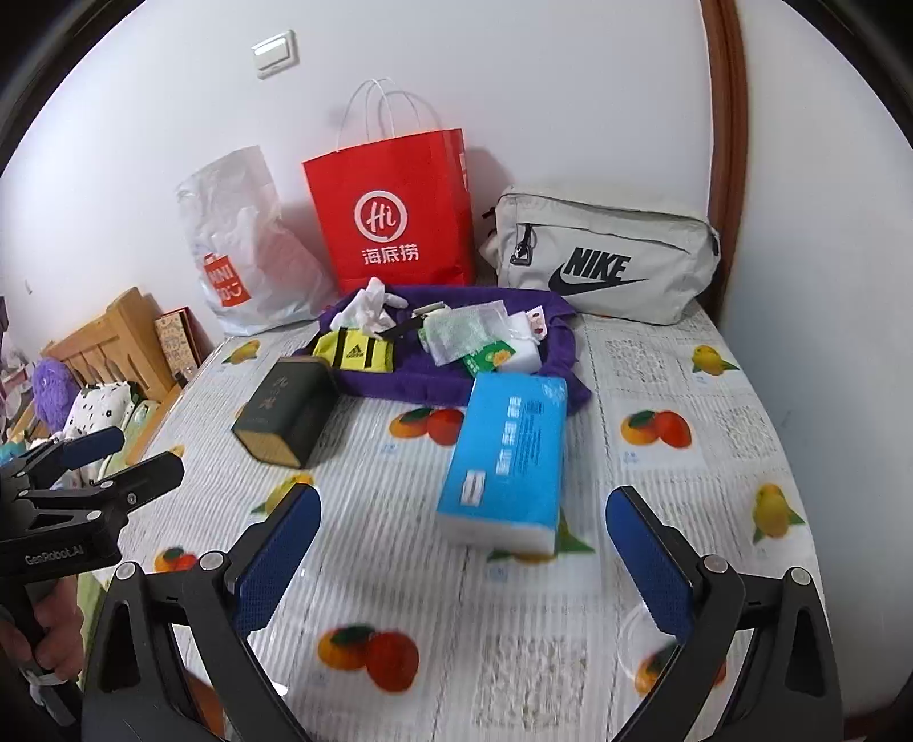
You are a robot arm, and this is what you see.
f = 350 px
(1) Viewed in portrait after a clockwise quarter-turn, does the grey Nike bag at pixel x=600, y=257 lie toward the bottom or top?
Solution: Bottom.
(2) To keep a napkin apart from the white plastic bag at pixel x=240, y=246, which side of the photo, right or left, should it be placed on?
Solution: Right.
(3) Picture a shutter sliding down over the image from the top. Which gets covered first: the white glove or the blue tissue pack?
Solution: The white glove.
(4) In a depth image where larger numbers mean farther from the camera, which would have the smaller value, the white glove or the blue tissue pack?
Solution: The blue tissue pack.
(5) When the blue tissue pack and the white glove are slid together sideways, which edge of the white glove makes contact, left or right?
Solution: Right.
